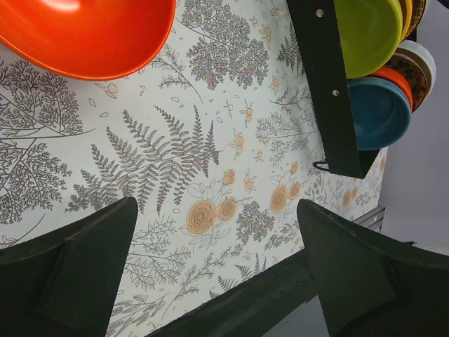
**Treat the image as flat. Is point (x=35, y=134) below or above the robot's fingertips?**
Above

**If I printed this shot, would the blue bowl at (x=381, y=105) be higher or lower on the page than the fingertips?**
Higher

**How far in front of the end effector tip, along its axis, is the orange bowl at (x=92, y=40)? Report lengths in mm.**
88 mm

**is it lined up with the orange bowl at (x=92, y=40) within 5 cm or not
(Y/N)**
N

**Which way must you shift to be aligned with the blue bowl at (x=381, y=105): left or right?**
Right

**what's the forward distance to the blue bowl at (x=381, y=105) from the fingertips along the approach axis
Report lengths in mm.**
236 mm

